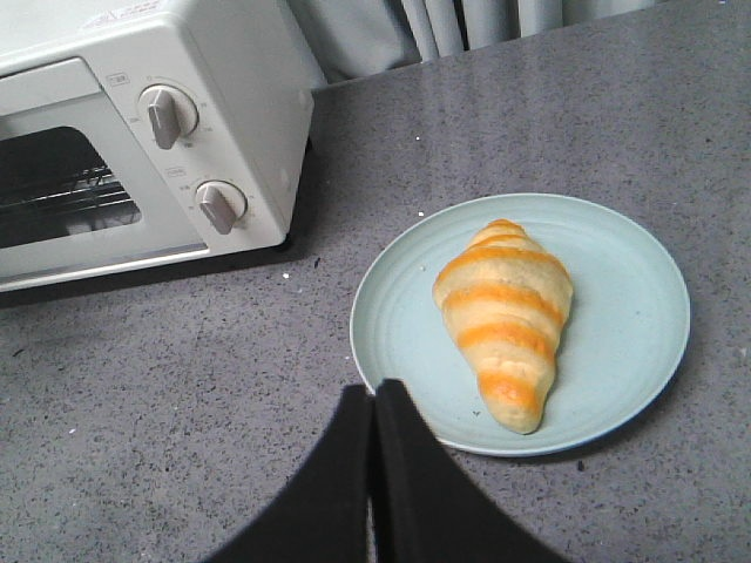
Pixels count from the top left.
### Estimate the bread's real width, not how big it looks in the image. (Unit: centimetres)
7.5

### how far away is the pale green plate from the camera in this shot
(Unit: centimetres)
33.1

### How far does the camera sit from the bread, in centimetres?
32.1

